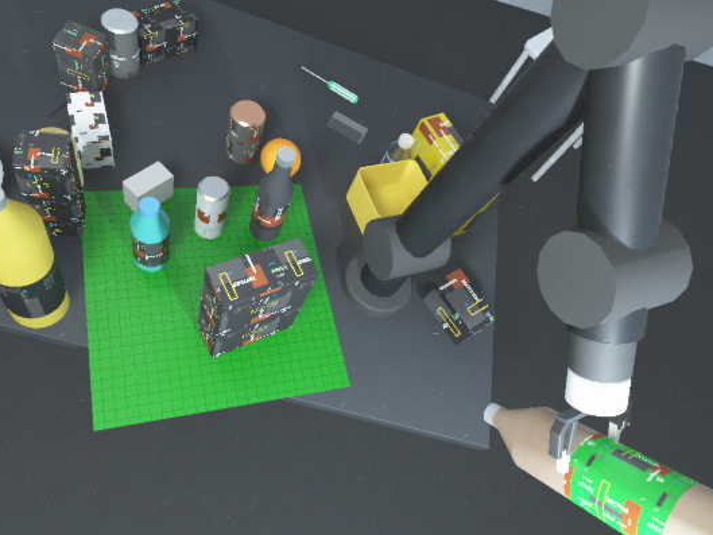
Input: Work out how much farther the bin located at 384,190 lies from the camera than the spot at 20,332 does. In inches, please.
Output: Taking the spot at 20,332 as the reference, the bin located at 384,190 is farther away by 13 inches.
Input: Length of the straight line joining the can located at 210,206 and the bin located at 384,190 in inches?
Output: Straight-line distance, the can located at 210,206 to the bin located at 384,190: 17 inches.
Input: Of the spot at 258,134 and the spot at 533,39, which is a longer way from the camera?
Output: Ranking the spot at 258,134 and the spot at 533,39 by depth, the farther comes out as the spot at 533,39.
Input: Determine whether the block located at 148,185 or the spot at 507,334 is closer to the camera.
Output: Of the block located at 148,185 and the spot at 507,334, the lower depth value goes to the block located at 148,185.
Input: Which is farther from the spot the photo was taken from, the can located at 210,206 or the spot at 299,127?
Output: Between the can located at 210,206 and the spot at 299,127, the one lying at greater depth is the spot at 299,127.
